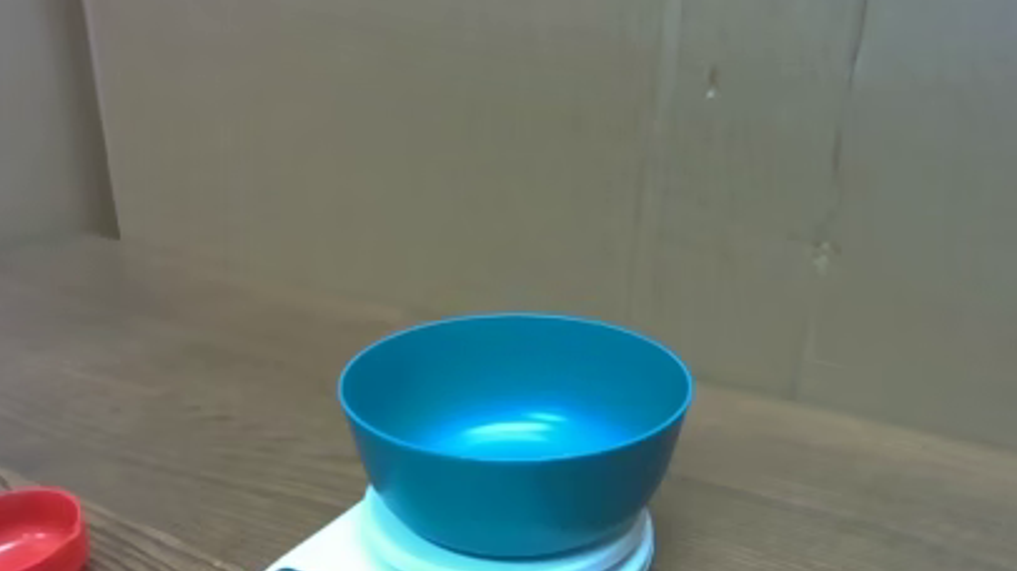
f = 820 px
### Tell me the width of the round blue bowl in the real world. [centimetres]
13.6 cm

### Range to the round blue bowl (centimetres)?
46.9 cm

